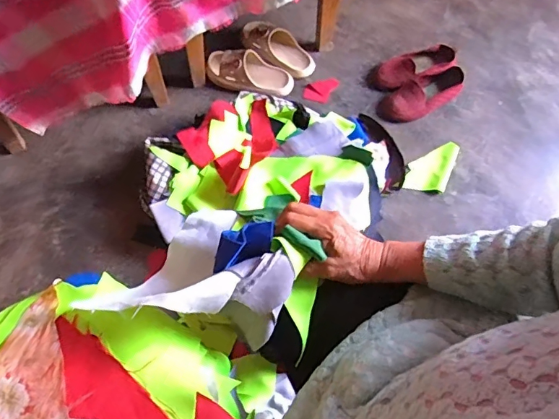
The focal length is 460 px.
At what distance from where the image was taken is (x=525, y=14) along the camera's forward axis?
1.273 metres

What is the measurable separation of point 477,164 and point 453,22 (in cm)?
46.3

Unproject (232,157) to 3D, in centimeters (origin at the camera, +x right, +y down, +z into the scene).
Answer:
(-9.8, -10.9, 96.9)

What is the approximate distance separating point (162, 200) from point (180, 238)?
15.95 inches

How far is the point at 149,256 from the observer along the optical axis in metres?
0.995

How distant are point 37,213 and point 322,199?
618 millimetres

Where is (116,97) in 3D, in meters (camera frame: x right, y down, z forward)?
(-0.324, -0.224, 0.915)

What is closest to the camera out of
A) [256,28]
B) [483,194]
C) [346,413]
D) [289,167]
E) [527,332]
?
[527,332]

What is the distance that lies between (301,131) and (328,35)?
1.162ft

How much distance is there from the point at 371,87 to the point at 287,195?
0.429m

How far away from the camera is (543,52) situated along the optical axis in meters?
1.208

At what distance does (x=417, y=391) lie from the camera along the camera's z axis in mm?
312

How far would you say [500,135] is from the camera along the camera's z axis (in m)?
1.113

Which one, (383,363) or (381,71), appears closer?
(383,363)

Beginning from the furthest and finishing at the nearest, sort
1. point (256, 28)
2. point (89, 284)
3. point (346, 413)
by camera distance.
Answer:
point (256, 28) > point (89, 284) > point (346, 413)

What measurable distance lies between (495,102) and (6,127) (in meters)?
1.165

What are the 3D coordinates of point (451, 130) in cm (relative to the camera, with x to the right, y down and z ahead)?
(42.0, -19.3, 112.0)

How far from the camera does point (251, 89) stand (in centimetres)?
111.3

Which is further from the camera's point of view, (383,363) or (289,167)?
(289,167)

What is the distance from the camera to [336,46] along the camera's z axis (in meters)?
1.214

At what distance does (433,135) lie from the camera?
1.114 meters

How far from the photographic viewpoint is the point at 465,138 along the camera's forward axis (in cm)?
110.7

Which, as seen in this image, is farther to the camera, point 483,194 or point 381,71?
point 381,71
